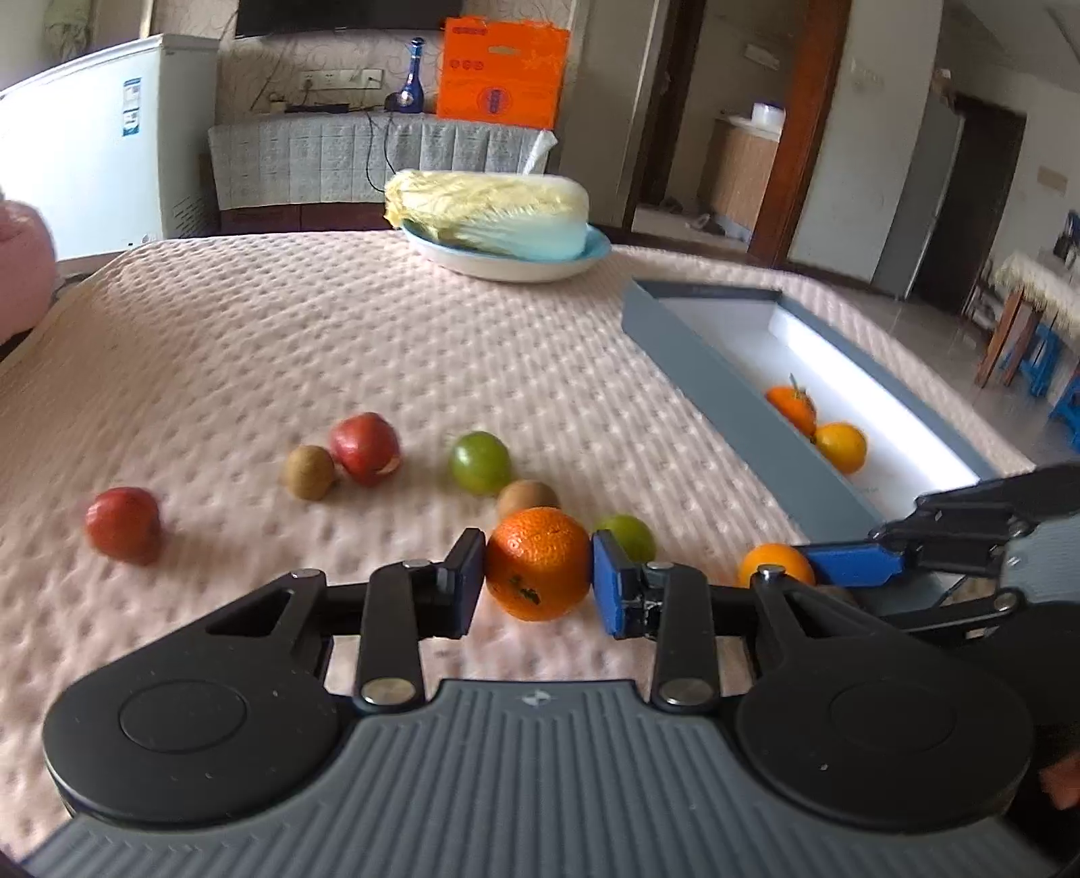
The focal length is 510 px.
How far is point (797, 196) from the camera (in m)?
2.282
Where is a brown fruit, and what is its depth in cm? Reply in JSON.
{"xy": [530, 492], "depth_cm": 20.1}
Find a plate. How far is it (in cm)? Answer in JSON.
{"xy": [485, 266], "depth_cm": 40.3}
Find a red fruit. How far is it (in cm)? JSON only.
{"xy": [365, 446], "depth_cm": 20.6}
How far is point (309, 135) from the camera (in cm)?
138.1
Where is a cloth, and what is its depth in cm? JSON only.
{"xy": [177, 376], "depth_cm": 25.6}
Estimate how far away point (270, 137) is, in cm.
134.6
